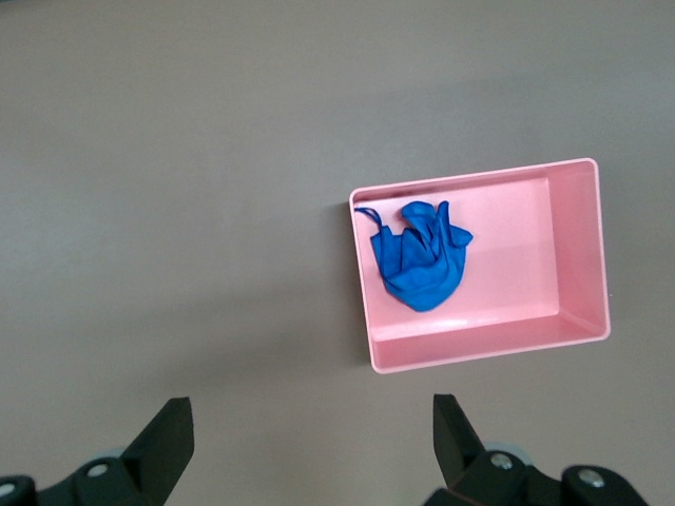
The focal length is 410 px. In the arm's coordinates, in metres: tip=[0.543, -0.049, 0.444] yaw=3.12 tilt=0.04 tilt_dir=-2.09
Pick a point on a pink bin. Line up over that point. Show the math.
Pink bin: at (473, 353)
Where the gripper would land: (324, 270)
Offset right in the image ≈ 0.200 m
Offset up in the image ≈ -0.108 m
Image right, in the arm's axes = (cos(yaw), sin(yaw)) = (cos(3.12), sin(3.12)) = (-1.000, 0.022)
Image up, in the arm's axes = (-sin(yaw), cos(yaw)) = (-0.022, -1.000)
Move = offset right × image right + offset up × image up = 0.200 × (-1.000, 0.022) + (-0.108) × (-0.022, -1.000) = (-0.198, 0.112) m
Target = tip + move = (0.543, -0.049) + (-0.198, 0.112) = (0.345, 0.063) m
Length of the move = √((-0.198)² + 0.112²) = 0.227 m
Lined up before moving (within 0.02 m)? 0.227 ≥ 0.02, so no
